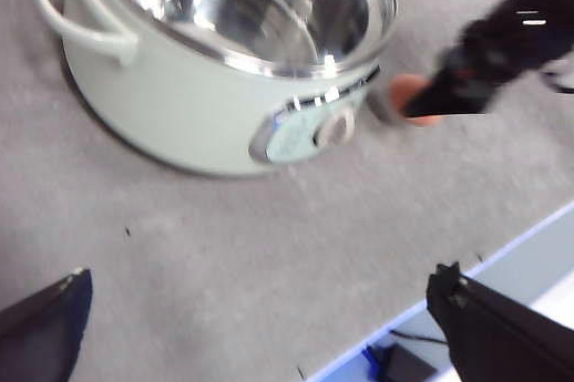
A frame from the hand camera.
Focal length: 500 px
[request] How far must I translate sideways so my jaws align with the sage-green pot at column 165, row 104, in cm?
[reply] Approximately 6.4 centimetres to the left.
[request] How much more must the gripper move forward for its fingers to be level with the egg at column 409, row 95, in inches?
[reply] Approximately 14.7 inches.
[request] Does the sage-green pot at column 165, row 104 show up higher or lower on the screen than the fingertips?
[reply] In the photo, the sage-green pot at column 165, row 104 appears higher than the fingertips.
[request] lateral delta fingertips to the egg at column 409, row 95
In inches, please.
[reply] Best guess: 5.6 inches to the right.
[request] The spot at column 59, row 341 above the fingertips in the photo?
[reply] No.
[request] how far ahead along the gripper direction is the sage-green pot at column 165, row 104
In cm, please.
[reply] Approximately 21.3 centimetres.
